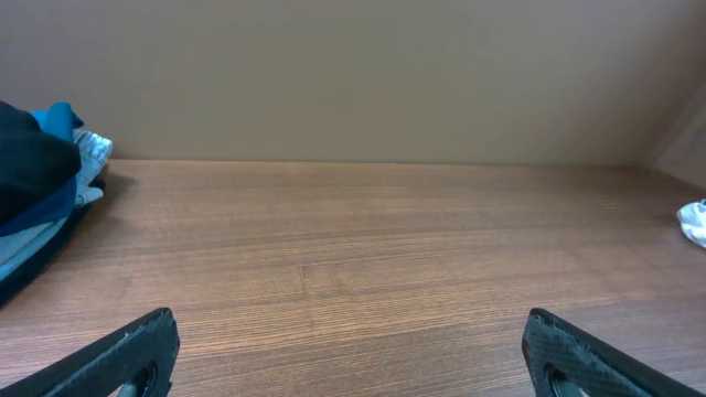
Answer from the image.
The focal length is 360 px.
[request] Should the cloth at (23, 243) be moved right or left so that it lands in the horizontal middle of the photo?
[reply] right
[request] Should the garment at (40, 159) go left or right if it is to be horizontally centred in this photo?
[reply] right
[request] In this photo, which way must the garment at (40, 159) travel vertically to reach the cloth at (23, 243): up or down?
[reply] down
